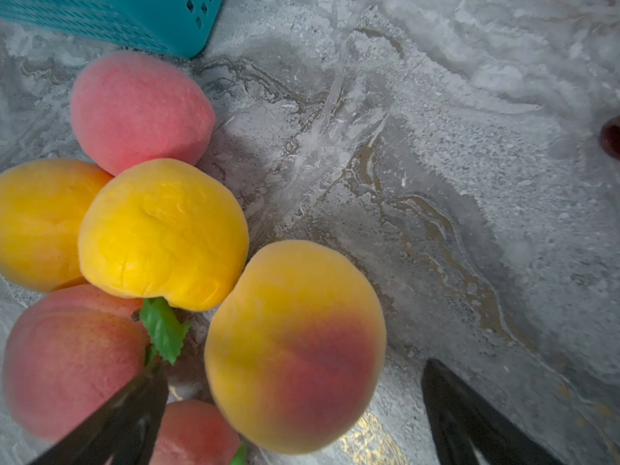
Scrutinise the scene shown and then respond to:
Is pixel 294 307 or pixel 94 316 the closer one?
pixel 294 307

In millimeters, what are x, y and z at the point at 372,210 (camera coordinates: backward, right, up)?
(-159, 37, 13)

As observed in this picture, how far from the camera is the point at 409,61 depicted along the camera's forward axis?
0.536 feet

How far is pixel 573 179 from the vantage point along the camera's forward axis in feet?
0.452

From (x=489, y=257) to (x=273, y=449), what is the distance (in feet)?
0.434

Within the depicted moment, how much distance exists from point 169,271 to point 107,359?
5.4 cm

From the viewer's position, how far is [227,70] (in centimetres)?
19.6

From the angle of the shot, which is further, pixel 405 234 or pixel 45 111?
pixel 45 111

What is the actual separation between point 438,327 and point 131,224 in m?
0.158

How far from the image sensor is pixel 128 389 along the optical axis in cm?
7.6

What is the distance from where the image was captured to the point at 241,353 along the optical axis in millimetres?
91

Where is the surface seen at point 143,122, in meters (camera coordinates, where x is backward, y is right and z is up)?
(-0.135, -0.090, 0.055)

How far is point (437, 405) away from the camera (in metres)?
0.091

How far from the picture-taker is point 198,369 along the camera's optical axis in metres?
0.173

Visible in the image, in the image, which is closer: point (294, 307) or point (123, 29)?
point (294, 307)

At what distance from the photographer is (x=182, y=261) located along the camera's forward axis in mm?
114

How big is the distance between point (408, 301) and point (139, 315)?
0.140 metres

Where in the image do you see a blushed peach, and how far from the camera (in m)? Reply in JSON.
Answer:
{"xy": [294, 345], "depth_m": 0.089}
